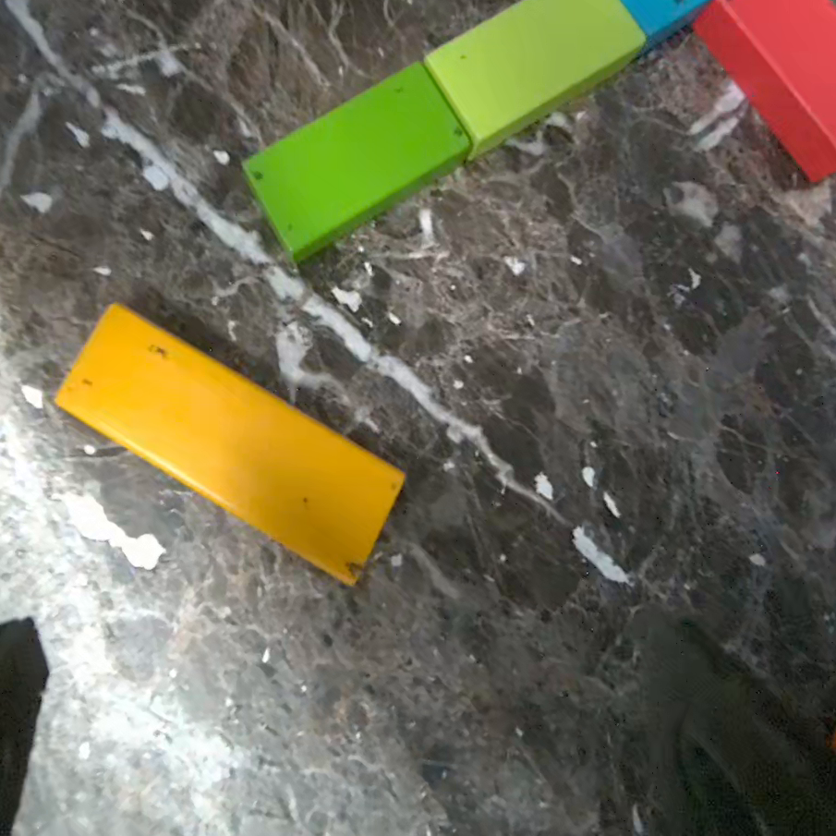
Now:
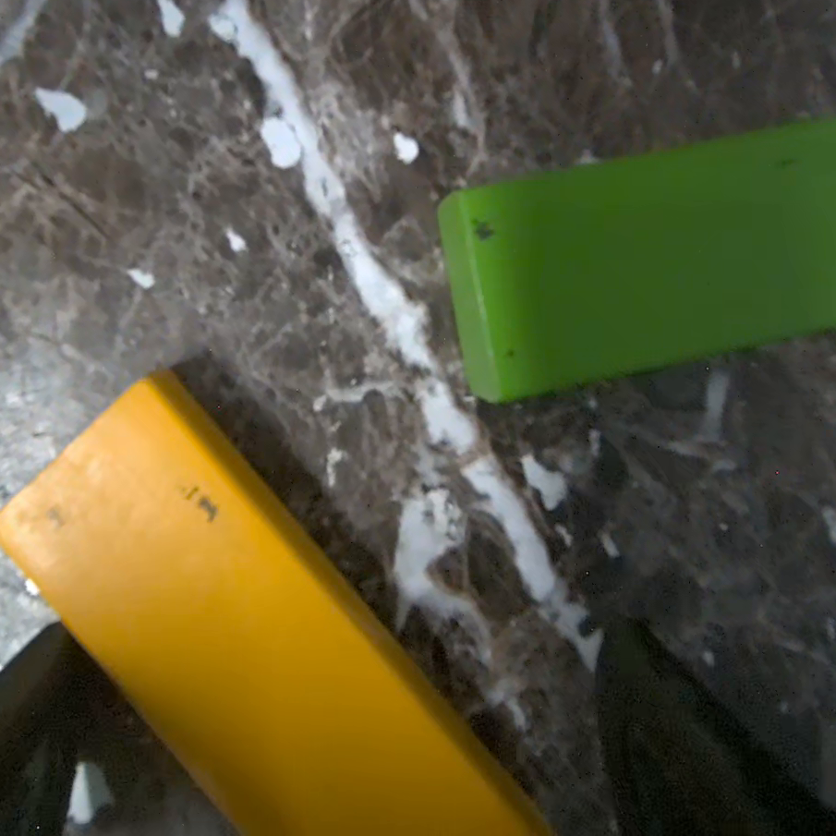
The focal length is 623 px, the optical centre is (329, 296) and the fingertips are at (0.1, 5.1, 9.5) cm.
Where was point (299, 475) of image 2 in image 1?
[216, 340]
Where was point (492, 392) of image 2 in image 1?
[293, 254]
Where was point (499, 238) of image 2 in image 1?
[267, 176]
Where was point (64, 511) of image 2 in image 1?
[89, 379]
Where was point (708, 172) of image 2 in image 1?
[362, 109]
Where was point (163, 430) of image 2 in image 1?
[130, 323]
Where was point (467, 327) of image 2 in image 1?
[276, 231]
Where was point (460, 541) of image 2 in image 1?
[312, 345]
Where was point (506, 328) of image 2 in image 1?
[283, 216]
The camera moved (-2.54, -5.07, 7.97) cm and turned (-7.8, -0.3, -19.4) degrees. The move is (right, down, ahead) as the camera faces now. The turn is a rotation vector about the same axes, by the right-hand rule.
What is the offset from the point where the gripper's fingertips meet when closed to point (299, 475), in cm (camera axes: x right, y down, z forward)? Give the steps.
Same point in image 1: (216, 340)
Lens distortion: small
Corrected for the turn = (216, 340) rotated by (7.8, 0.3, 19.4) degrees = (225, 217)
Parallax in y = 217 - 475 = -258 px
Pixels from centre = 217 - 296 = -79 px
Depth = (focal length * move down - pixels from centre * move ahead) / parallax = (623 * (-5.07) - (-79) * 7.97) / (-258) = (-3158.61 - (-629.63)) / (-258) = -2528.98 / (-258) = 9.8 cm
Right of the camera ≈ -0.5 cm
Down from the camera ≈ 2.6 cm
Offset = (right, down, depth) - fingertips = (-0.5, 2.6, 9.8) - (0.1, 5.1, 9.5) = (-0.6, -2.5, 0.3) cm
Between the fingers? no
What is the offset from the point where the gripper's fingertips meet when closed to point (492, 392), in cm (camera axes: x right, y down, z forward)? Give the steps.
Same point in image 1: (293, 254)
Lens distortion: small
Corrected for the turn = (293, 254) rotated by (7.8, 0.3, 19.4) degrees = (326, 160)
Parallax in y = 160 - 392 = -232 px
Pixels from centre = 160 - 296 = -136 px
Depth = (focal length * move down - pixels from centre * move ahead) / parallax = (623 * (-5.07) - (-136) * 7.97) / (-232) = (-3158.61 - (-1083.92)) / (-232) = -2074.69 / (-232) = 8.9 cm
Right of the camera = (x - centre x) * depth / focal length = (492 - 329) * 8.9 / 623 = 2.3 cm
Down from the camera = (y - centre y) * depth / focal length = (392 - 296) * 8.9 / 623 = 1.4 cm
Offset = (right, down, depth) - fingertips = (2.3, 1.4, 8.9) - (0.1, 5.1, 9.5) = (2.2, -3.7, -0.6) cm
Between the fingers? no
